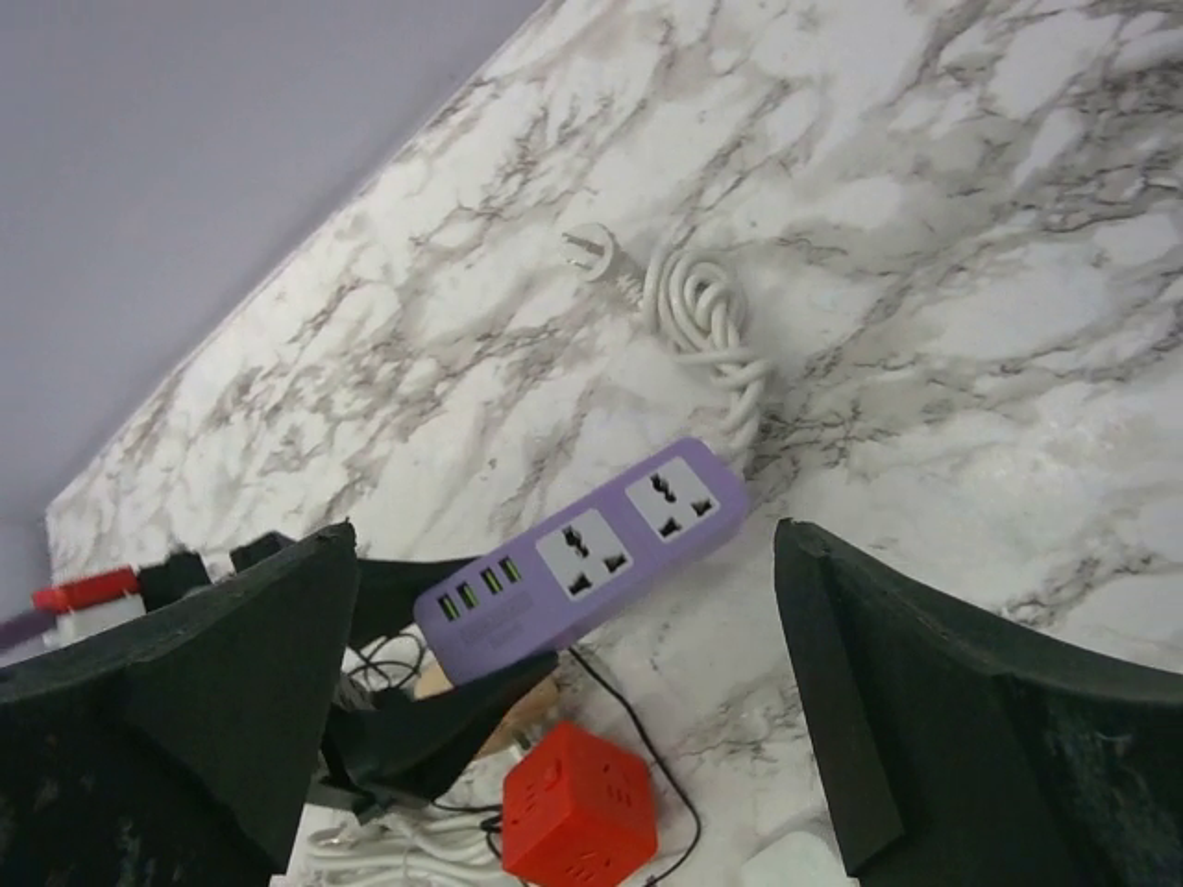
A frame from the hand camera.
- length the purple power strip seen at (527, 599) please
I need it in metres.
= 0.158
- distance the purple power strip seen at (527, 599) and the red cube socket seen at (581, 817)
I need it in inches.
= 4.8
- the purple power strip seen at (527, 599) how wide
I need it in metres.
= 0.052
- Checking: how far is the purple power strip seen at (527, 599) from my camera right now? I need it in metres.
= 0.317
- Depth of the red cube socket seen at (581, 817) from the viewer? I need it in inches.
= 13.9
